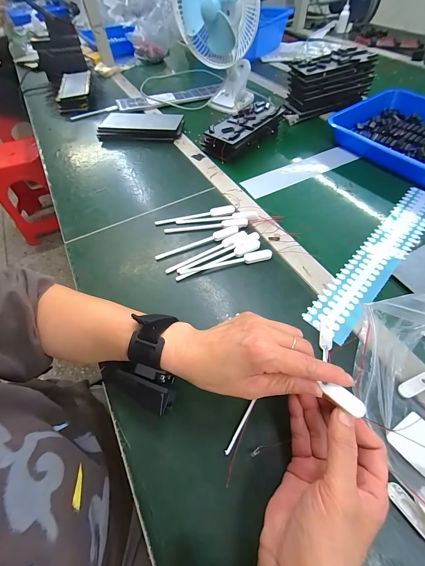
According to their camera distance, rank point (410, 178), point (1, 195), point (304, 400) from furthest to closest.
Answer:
point (1, 195)
point (410, 178)
point (304, 400)

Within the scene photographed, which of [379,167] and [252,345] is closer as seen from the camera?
[252,345]

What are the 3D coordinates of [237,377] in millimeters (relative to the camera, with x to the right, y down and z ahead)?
(22, 81, 219)

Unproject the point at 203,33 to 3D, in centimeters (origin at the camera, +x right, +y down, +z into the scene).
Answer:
(-2.2, -59.2, 57.8)

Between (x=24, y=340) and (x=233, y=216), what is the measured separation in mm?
339

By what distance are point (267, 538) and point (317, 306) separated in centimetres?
24.3

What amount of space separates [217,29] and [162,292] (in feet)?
2.05

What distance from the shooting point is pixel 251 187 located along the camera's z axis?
0.54 m

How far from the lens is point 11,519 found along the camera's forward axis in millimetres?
179

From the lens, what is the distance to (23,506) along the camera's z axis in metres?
0.19

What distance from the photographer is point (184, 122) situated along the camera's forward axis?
65.2 centimetres

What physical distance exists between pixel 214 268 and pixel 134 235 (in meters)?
0.17

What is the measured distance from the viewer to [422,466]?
230mm

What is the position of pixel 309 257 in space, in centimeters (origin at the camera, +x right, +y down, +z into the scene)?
(15.3, -4.1, 39.1)

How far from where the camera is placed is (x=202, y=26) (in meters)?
0.56

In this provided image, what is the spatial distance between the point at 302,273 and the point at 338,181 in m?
0.26

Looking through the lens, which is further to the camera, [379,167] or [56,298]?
[379,167]

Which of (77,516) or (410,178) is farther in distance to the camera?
(410,178)

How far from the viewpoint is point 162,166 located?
21.94 inches

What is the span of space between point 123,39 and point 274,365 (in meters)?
1.37

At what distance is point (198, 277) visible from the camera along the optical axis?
1.274 feet

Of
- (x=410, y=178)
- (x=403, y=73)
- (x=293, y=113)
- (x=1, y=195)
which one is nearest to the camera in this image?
(x=410, y=178)

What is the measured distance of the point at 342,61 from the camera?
22.57 inches
